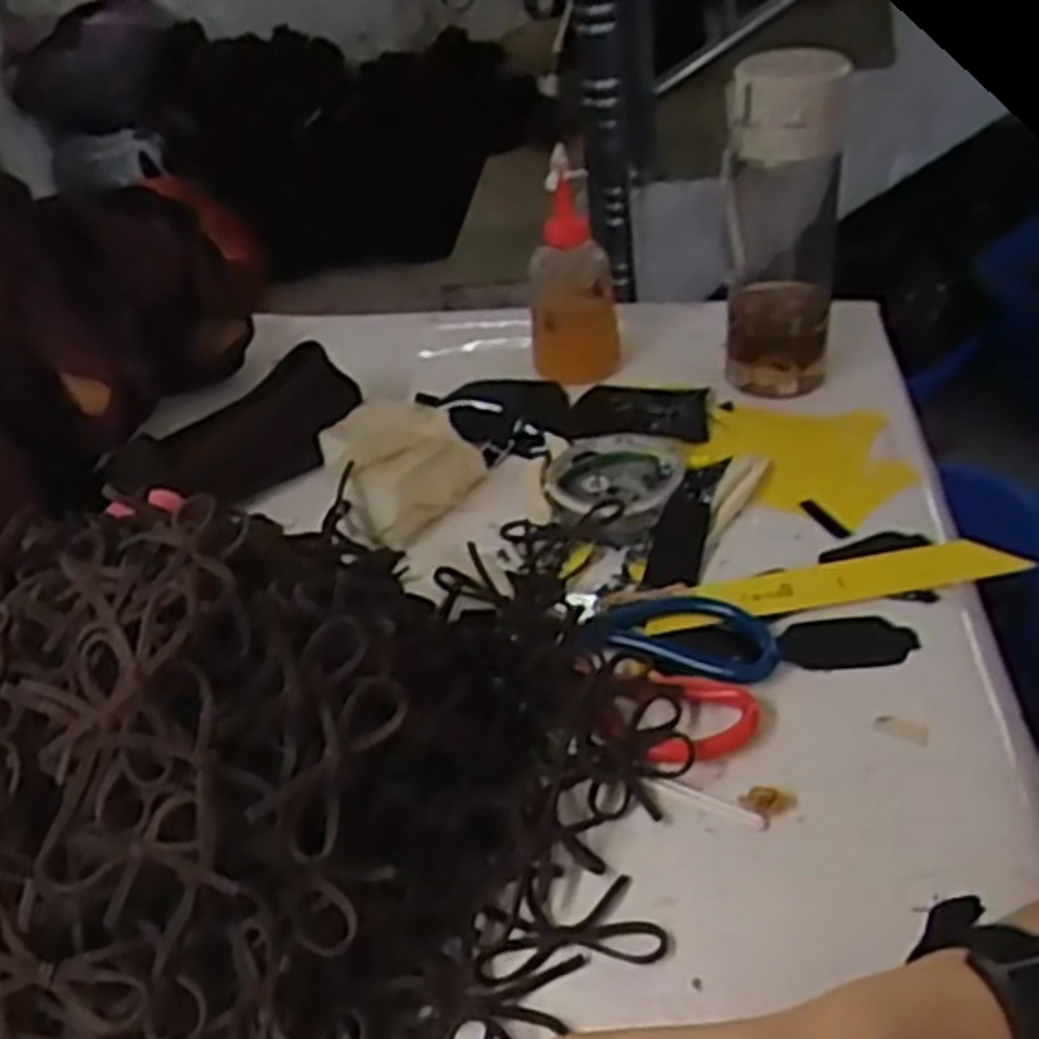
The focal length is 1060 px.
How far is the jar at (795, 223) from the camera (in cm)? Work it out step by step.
Edges: (797, 46), (766, 398)
Physical span: about 22.8 cm
Apparent span = sqrt((797 - 766)^2 + (398 - 46)^2) = 353 px
Distance = focal length * physical span / apparent span = 1060 * 22.8 / 353 = 68.5 cm
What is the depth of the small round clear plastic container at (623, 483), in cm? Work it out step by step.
Edges: (542, 480), (681, 480)
Physical span: about 8.6 cm
Apparent span = 681 - 542 = 139 px
Distance = focal length * physical span / apparent span = 1060 * 8.6 / 139 = 65.6 cm
